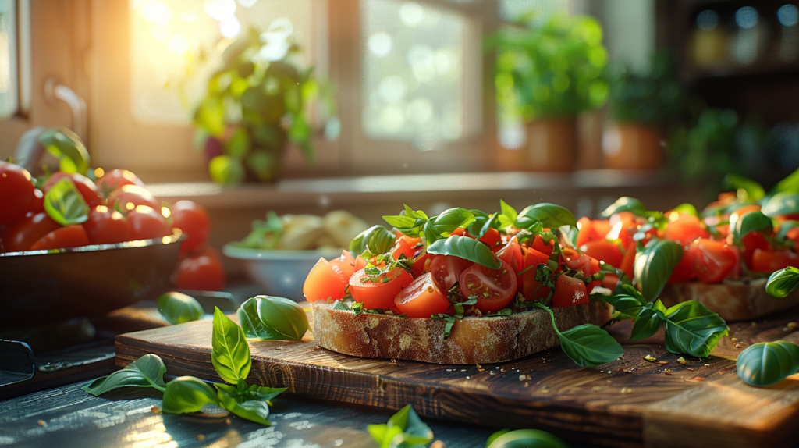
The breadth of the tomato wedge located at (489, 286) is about 25 mm.
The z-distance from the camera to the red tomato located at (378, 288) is 475 mm.
